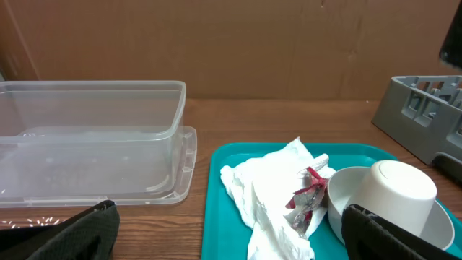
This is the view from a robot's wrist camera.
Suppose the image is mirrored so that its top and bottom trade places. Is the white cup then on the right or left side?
right
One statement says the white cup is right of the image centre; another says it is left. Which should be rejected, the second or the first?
the second
